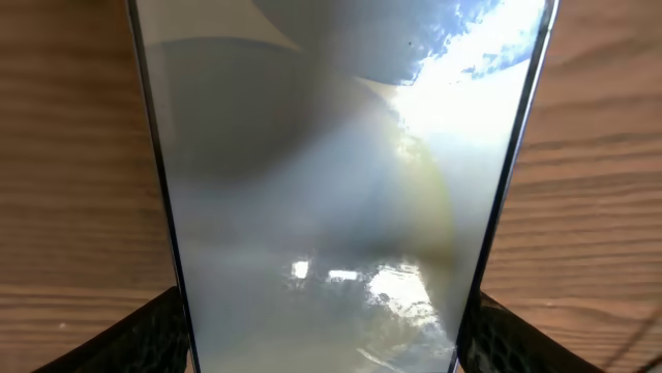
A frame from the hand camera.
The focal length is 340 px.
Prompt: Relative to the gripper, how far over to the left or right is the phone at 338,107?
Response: right: 0.2 centimetres

